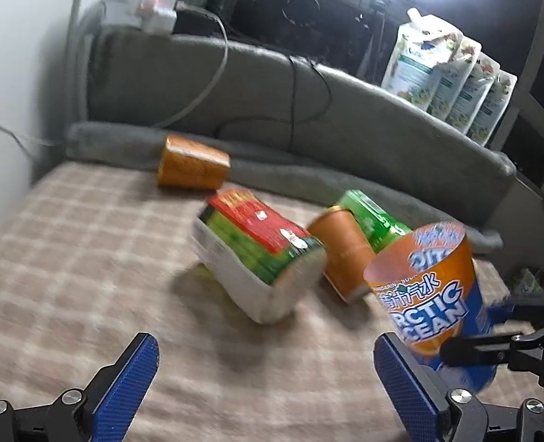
depth of pixel (361, 376) = 222 millimetres
depth of pixel (193, 205) = 355 millimetres
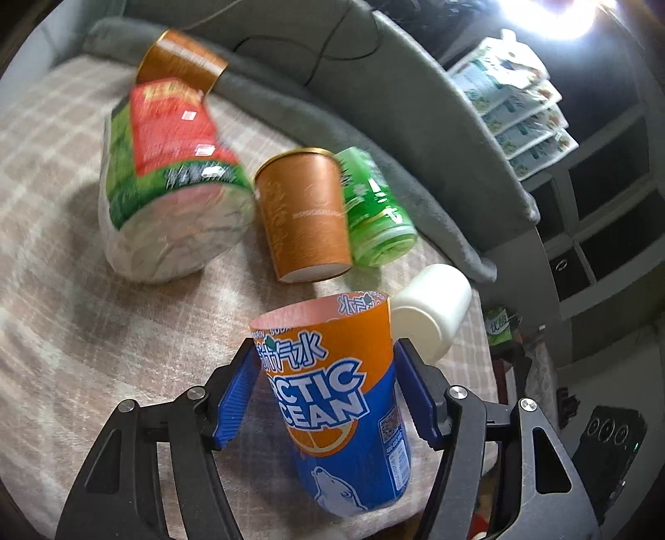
depth of pixel (287, 203) = 164 millimetres
depth of pixel (338, 332) = 85 millimetres
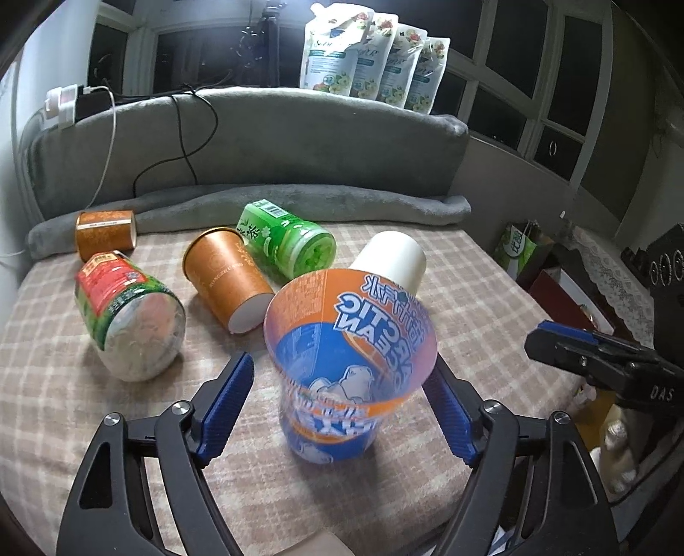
depth of pixel (509, 139) = 1297 millimetres
depth of pixel (399, 251) = 252 millimetres
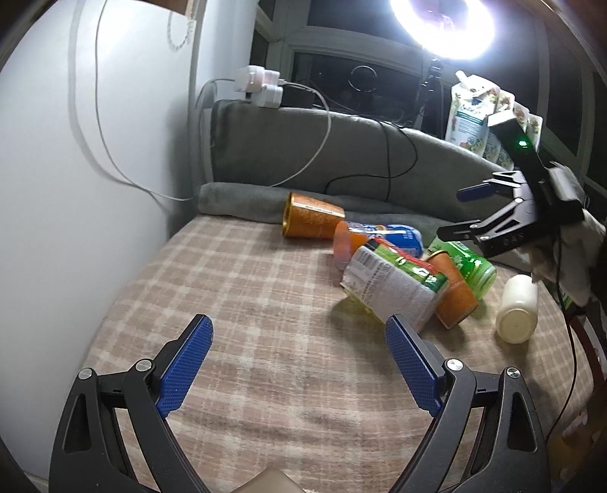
depth of pixel (416, 76) = 801 millimetres
depth of pixel (391, 374) = 193 millimetres
